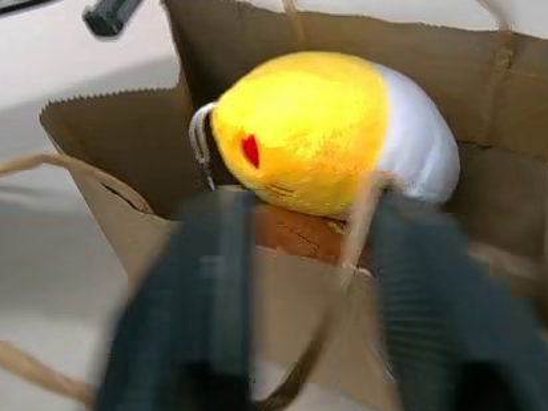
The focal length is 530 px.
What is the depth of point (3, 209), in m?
0.32
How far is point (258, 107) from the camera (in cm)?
18.8
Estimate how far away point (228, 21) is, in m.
0.23
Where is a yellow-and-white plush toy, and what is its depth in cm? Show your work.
Location: (313, 121)
Opposite edges: (220, 149), (441, 117)
Apparent size = sqrt((441 - 220)^2 + (149 - 117)^2) = 223 px
Real size ≈ 8.5 cm
Depth = focal length * real size / apparent size = 530 * 8.5 / 223 = 20.2 cm
